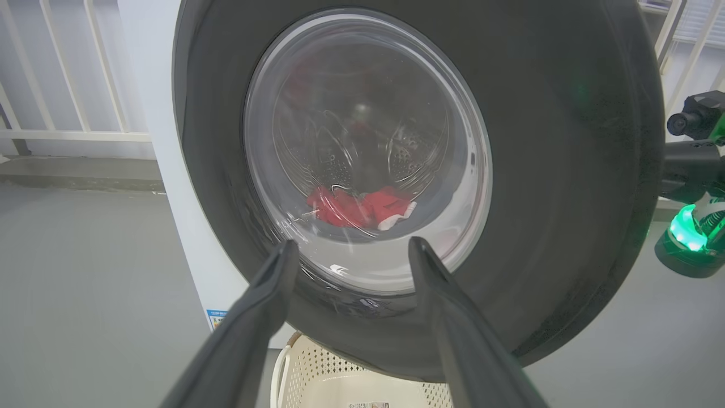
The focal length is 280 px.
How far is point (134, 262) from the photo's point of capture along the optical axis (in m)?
0.78

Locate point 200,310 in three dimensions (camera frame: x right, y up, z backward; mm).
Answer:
(-391, -279, -650)

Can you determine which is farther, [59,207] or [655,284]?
[59,207]

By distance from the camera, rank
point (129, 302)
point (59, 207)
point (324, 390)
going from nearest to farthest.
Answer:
point (324, 390), point (129, 302), point (59, 207)

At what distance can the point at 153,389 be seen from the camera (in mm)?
491

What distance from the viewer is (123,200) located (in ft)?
3.52

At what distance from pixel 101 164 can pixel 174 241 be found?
636 millimetres

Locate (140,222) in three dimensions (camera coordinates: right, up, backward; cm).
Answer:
(-79.1, -9.9, -95.5)

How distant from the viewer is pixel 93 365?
51.6 centimetres

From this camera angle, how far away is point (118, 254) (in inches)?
31.70

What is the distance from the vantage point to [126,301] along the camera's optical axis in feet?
2.17

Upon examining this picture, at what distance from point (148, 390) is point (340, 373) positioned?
360 millimetres

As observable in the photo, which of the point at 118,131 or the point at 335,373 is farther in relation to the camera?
the point at 118,131

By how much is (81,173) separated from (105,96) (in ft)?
1.18

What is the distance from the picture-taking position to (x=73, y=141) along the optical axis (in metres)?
1.07

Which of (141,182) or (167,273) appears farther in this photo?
(141,182)

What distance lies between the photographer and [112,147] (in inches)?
43.33

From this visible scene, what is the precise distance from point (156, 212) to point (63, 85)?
545mm

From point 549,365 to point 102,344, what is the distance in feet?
3.14

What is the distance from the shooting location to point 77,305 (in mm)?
636

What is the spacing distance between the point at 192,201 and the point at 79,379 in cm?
47.7

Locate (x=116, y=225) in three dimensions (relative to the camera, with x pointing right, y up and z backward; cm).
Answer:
(-86.7, -10.6, -93.5)

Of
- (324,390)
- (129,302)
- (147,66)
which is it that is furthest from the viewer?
(129,302)
